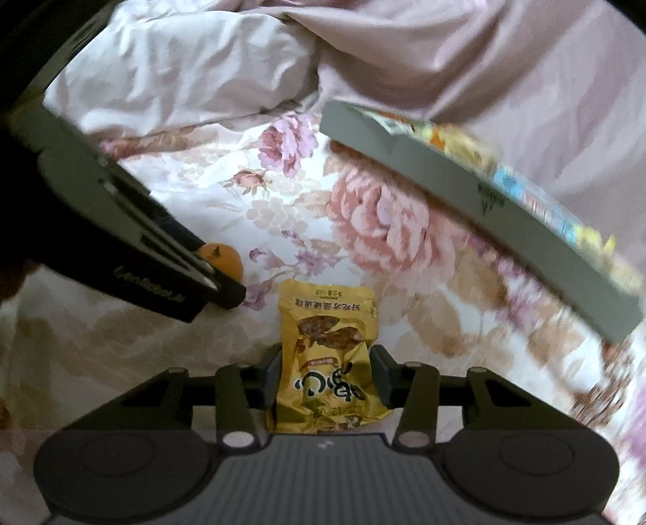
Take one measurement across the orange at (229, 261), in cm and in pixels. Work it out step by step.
True size ~ 2.9 cm
Endpoints: (205, 244), (243, 271)
Apparent size = sqrt((243 - 205)**2 + (271 - 244)**2) = 47 px
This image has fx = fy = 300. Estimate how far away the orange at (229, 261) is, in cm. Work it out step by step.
Depth = focal length * true size / apparent size = 300 * 2.9 / 47 = 18.5 cm
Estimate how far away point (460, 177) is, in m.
0.201
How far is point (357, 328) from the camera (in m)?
0.157
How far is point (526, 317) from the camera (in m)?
0.198
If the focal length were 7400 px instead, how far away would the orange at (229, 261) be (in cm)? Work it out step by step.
Depth = focal length * true size / apparent size = 7400 * 2.9 / 47 = 456.6 cm
